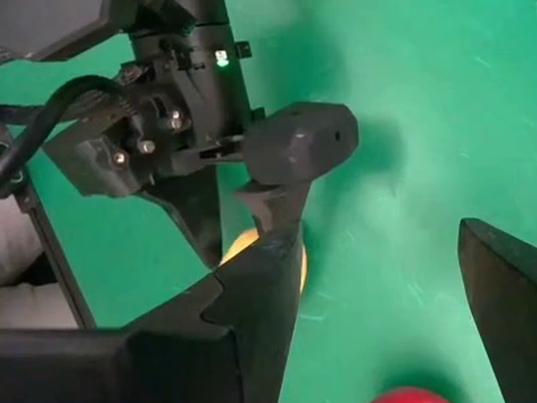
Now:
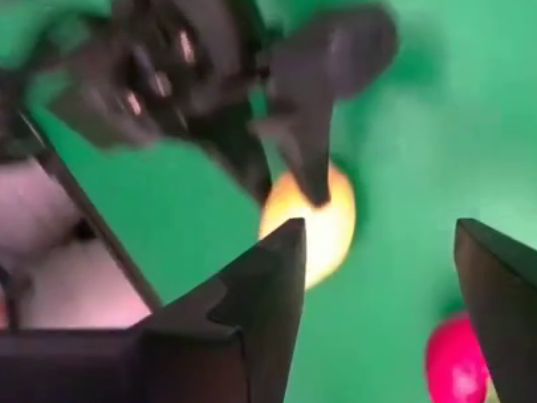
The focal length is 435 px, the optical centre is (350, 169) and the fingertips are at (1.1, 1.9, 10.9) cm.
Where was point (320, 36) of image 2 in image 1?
[295, 124]
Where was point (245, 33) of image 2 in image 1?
[230, 115]
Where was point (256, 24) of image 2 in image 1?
[242, 107]
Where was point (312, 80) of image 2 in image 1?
[281, 159]
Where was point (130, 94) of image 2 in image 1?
[118, 150]
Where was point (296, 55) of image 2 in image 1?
[271, 138]
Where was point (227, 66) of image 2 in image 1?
[207, 140]
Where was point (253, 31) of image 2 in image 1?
[238, 113]
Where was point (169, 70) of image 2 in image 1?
[155, 137]
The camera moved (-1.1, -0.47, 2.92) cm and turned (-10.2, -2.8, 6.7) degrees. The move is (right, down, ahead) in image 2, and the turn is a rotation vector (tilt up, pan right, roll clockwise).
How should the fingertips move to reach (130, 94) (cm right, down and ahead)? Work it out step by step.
Match in image 1: (118, 150)
Lens distortion: small
Corrected for the turn = (118, 150) rotated by (10.2, 2.8, -6.7) degrees = (136, 99)
Disparity in x = 136 - 130 = 6 px, too small to triangulate
Depth by eye: about 17.6 cm
Right of the camera = (x - centre x) * depth / focal length = (130 - 350) * 17.6 / 435 = -8.9 cm
Down from the camera = (y - centre y) * depth / focal length = (94 - 169) * 17.6 / 435 = -3.0 cm
Offset = (right, down, depth) - fingertips = (-8.9, -3.0, 17.6) - (1.1, 1.9, 10.9) = (-10.0, -4.9, 6.7) cm
Is that point where the fingertips would close? no
